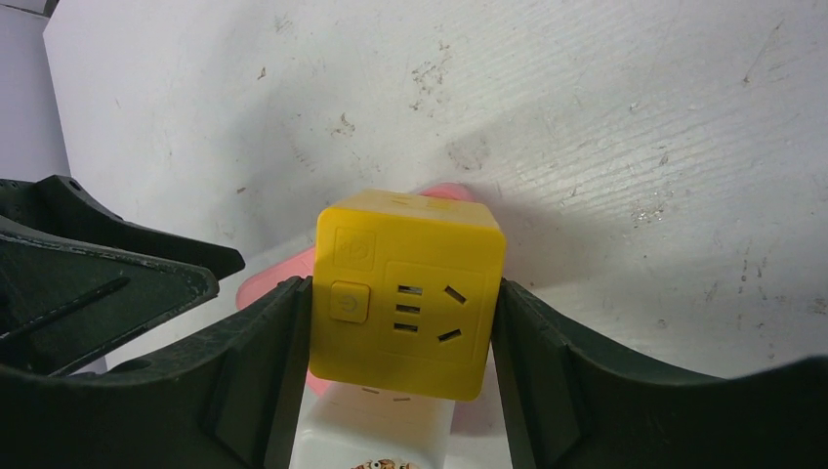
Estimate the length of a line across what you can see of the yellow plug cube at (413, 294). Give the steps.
Physical size ≈ 5.7 cm
Edge pixels: (314, 281), (496, 305)
Size in pixels = √((496 - 314)² + (305 - 281)²) = 184 px
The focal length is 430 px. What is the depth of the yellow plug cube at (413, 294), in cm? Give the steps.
Distance = focal length · physical size / size in pixels = 430 · 5.7 / 184 = 13.3 cm
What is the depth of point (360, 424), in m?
0.161
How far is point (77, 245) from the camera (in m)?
0.178
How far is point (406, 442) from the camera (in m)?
0.156
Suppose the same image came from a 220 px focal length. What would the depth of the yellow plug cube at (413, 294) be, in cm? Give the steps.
Distance = focal length · physical size / size in pixels = 220 · 5.7 / 184 = 6.8 cm
